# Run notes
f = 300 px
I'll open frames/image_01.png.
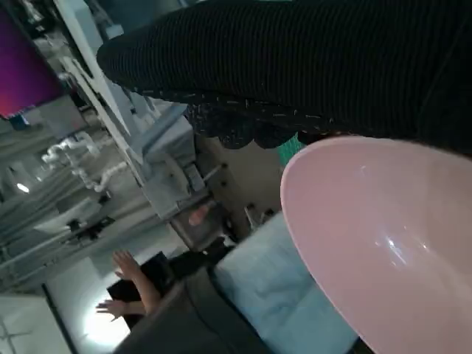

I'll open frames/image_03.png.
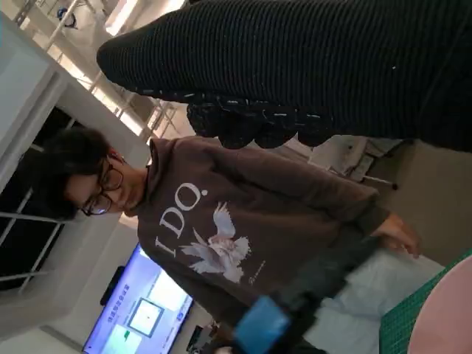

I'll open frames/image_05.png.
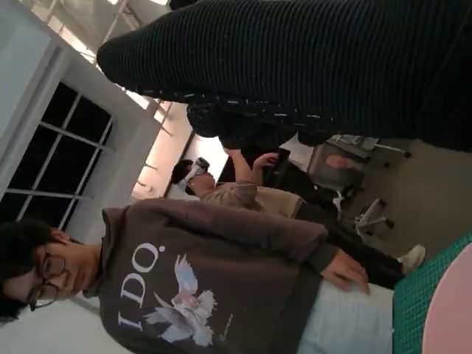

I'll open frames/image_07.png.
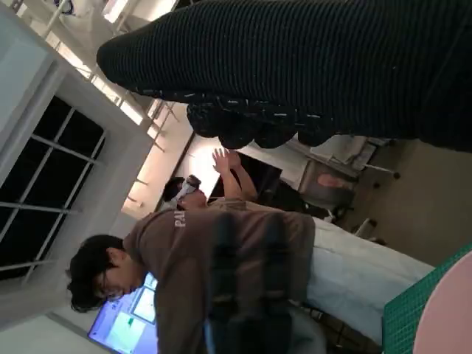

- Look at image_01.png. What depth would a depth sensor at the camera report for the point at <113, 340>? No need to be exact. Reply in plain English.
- Depth: 349cm.
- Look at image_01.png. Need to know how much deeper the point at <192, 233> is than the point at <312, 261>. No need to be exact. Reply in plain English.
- 367cm.
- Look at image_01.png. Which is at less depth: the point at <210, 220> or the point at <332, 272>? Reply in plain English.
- The point at <332, 272>.
